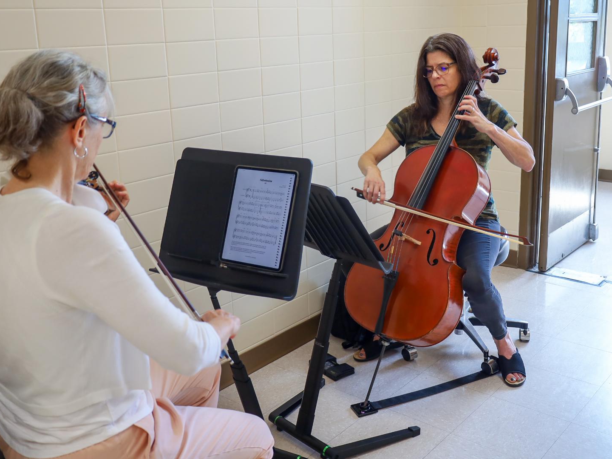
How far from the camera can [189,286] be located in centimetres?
224

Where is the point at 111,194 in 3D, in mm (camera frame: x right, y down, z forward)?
(-415, -76, 1445)

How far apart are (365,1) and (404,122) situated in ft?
1.95

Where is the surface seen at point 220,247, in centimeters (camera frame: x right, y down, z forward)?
(-22, 5, 176)

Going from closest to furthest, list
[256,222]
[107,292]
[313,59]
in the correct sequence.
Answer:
[107,292] < [256,222] < [313,59]

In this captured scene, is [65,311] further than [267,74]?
No

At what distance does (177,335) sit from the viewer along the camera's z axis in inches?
43.5

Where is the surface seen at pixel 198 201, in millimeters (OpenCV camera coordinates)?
(-286, -75, 1796)

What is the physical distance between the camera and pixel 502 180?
3397mm

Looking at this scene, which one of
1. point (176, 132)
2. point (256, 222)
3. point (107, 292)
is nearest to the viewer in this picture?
point (107, 292)

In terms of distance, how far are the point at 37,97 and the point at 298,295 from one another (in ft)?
5.62

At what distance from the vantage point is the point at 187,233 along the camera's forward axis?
1797 mm

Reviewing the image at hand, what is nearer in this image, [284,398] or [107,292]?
[107,292]

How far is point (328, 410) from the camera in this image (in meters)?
2.26

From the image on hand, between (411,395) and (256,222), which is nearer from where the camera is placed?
(256,222)

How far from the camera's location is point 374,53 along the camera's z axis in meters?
2.85

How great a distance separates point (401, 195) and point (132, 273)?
52.2 inches

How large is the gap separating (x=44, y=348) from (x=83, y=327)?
7cm

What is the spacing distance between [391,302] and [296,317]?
68 cm

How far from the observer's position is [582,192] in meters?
3.62

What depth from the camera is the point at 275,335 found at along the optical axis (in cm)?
262

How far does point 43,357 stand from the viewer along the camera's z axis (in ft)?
3.64

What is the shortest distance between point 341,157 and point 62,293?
1834 millimetres
